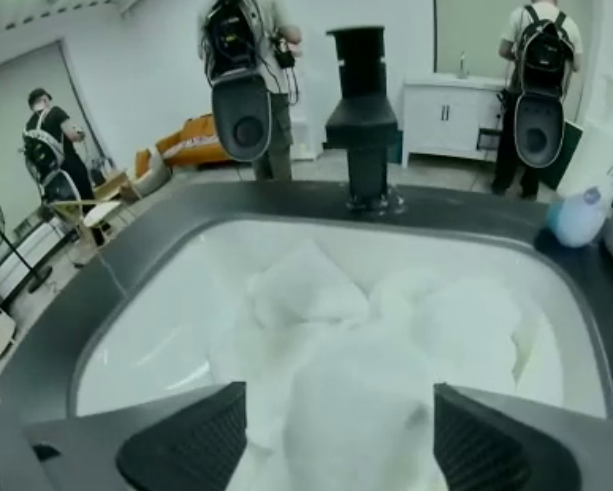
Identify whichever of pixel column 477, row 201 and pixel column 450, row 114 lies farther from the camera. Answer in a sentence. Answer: Given pixel column 477, row 201 and pixel column 450, row 114, the farther one from the lens is pixel column 450, row 114.
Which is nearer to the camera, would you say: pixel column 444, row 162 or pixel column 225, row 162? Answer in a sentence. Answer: From the camera's viewpoint, the closer of pixel column 444, row 162 and pixel column 225, row 162 is pixel column 444, row 162.
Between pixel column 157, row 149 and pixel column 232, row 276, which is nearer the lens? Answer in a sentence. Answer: In the depth comparison of pixel column 232, row 276 and pixel column 157, row 149, the closer one is pixel column 232, row 276.
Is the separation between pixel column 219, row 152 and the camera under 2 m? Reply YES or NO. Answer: NO
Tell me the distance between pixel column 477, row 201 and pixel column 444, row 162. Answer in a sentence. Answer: A string stretched from pixel column 477, row 201 to pixel column 444, row 162 would measure 2.28 m.
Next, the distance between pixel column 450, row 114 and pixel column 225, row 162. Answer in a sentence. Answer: Pixel column 450, row 114 and pixel column 225, row 162 are 2.75 m apart.
